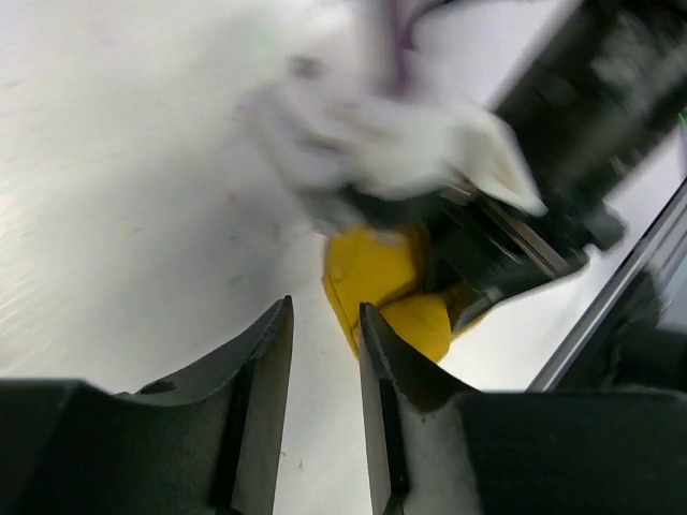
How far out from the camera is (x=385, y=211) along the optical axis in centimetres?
10.2

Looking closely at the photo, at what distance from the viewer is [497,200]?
0.128m

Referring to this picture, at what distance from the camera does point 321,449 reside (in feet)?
0.756

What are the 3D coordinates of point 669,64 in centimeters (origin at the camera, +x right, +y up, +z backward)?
(9.4, 5.6, -11.9)

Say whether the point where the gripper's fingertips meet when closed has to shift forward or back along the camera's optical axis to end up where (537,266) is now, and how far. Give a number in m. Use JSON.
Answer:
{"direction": "back", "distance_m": 0.022}

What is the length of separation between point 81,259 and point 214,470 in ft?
0.438

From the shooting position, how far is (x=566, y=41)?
0.132 metres

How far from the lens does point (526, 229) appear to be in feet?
0.410

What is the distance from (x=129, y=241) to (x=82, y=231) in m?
0.017

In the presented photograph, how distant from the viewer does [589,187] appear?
5.52 inches

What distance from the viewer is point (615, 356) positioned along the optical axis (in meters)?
0.390

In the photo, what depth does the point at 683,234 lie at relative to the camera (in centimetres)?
50.8

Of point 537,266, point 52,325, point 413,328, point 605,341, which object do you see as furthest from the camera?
point 605,341

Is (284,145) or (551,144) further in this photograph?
(551,144)

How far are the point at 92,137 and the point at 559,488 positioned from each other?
0.601 ft

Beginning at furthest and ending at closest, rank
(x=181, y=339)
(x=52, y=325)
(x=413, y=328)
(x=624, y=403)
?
1. (x=413, y=328)
2. (x=181, y=339)
3. (x=52, y=325)
4. (x=624, y=403)

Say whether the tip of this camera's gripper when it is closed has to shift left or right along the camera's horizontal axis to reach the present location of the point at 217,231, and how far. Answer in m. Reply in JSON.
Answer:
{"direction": "left", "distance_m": 0.050}

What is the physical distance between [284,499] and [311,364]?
72 mm

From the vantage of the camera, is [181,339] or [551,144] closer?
[551,144]

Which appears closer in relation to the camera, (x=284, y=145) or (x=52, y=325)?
(x=284, y=145)

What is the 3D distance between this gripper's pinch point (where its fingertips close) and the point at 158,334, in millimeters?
79

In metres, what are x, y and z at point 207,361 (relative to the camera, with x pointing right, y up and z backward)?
(-0.029, -0.022, -0.091)

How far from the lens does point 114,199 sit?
166 millimetres

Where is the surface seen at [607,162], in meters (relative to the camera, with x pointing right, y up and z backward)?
(0.086, 0.032, -0.135)

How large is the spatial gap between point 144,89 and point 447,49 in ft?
0.610

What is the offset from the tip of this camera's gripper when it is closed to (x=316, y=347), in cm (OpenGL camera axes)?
(-0.8, -2.9, -7.5)

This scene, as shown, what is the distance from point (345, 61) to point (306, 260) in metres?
0.107
